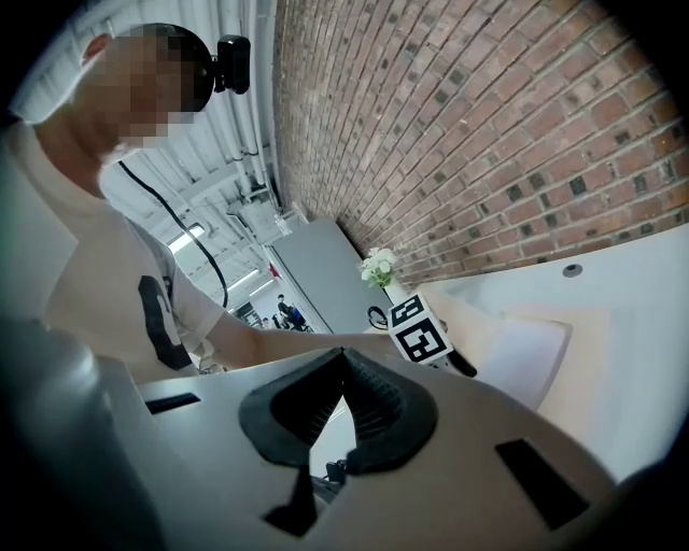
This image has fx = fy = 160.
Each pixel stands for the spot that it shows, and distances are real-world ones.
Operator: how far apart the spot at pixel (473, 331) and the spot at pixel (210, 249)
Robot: Around 155.5in.
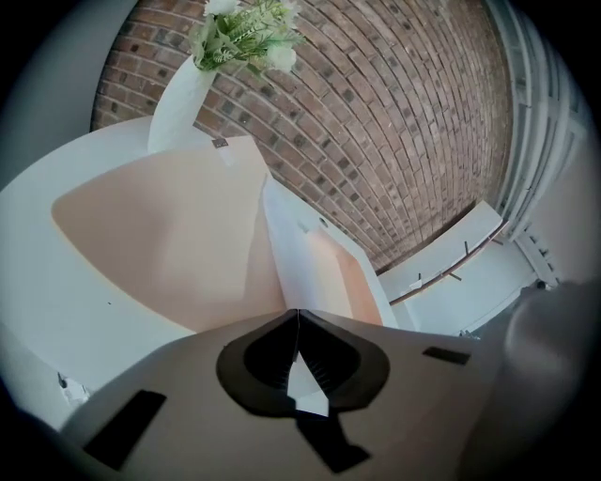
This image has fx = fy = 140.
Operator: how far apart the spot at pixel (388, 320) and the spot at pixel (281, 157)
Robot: Around 30.9in.
